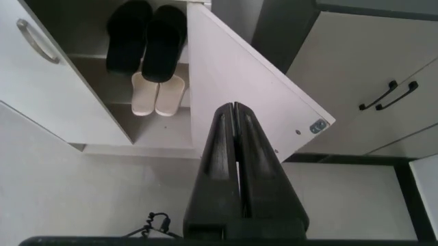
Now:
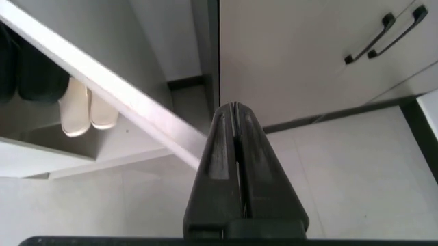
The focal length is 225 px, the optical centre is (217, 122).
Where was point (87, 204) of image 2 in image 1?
[108, 183]
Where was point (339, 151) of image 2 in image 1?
[336, 193]
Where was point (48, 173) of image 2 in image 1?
[85, 146]
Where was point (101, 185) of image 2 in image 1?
[125, 170]
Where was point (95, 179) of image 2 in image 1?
[121, 163]
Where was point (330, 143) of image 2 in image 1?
[329, 184]
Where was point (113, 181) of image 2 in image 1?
[136, 169]
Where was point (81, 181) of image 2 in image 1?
[109, 162]
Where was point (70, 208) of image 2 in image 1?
[92, 182]
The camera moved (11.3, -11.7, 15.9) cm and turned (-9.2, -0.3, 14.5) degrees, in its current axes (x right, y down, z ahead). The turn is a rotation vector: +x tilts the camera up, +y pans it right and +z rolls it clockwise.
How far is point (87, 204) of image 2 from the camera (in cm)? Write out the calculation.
Match in image 1: (108, 183)
Lens distortion: small
With the camera's turn undone = (108, 183) rotated by (9.2, 0.3, -14.5) degrees = (127, 170)
Shift in x = 127 - 87 = 40 px
Pixels from centre = 127 - 217 = -90 px
Depth = (focal length * move right - pixels from centre * move ahead) / shift = (225 * 11.3 - (-90) * 15.9) / 40 = (2542.5 - (-1431)) / 40 = 3973.5 / 40 = 99.3 cm
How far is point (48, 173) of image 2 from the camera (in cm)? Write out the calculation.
Match in image 1: (85, 146)
Lens distortion: small
With the camera's turn undone = (85, 146) rotated by (9.2, 0.3, -14.5) degrees = (94, 142)
Shift in x = 94 - 48 = 46 px
Pixels from centre = 94 - 217 = -123 px
Depth = (focal length * move right - pixels from centre * move ahead) / shift = (225 * 11.3 - (-123) * 15.9) / 46 = (2542.5 - (-1955.7)) / 46 = 4498.2 / 46 = 97.8 cm
